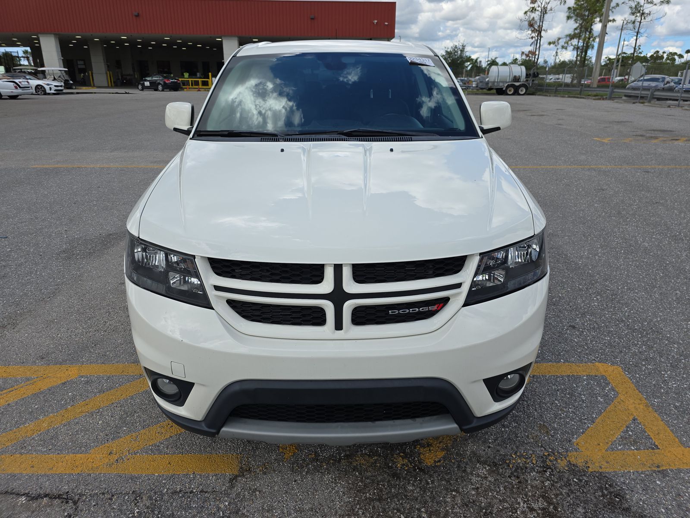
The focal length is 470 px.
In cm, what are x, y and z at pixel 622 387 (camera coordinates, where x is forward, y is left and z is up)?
(264, -155, -72)

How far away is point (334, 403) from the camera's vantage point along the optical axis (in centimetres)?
169

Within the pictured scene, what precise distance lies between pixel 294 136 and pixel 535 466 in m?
2.06

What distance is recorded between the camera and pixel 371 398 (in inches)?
66.5

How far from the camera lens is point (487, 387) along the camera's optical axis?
180cm

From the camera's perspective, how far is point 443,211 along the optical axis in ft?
6.25

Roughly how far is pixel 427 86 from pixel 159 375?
8.10 feet

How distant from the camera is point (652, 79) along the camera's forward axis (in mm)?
26031

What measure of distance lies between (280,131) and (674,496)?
8.48 feet

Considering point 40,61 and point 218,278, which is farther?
point 40,61

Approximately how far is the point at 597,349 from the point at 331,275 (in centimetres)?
216

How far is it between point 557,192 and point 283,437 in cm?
590

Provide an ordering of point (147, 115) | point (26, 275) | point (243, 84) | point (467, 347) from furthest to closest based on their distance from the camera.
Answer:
point (147, 115), point (26, 275), point (243, 84), point (467, 347)

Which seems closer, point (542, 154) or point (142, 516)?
point (142, 516)

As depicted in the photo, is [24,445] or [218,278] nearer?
[218,278]

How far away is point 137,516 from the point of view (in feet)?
6.21

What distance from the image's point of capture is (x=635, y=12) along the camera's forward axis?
43.3m

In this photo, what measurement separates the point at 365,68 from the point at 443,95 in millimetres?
571

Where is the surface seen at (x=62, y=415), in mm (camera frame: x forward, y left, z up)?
(2449, 1460, -809)

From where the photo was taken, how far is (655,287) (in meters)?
3.80

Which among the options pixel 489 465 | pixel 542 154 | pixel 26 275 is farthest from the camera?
pixel 542 154

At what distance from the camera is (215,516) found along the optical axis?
1.89m

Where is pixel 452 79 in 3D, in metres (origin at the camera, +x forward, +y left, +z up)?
(3.33, -0.75, 1.26)
